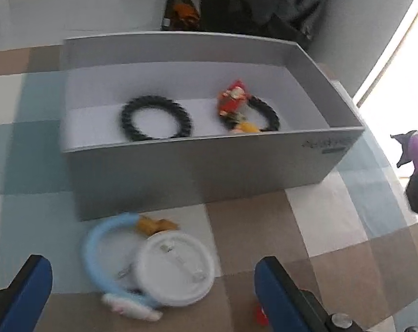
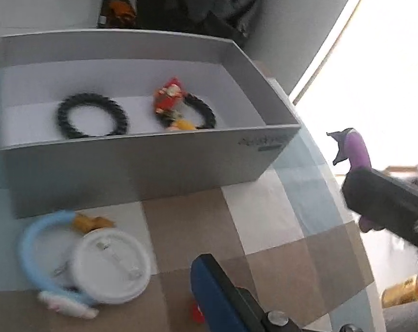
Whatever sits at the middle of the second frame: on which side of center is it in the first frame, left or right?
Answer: Right
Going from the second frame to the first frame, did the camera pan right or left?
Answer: Left
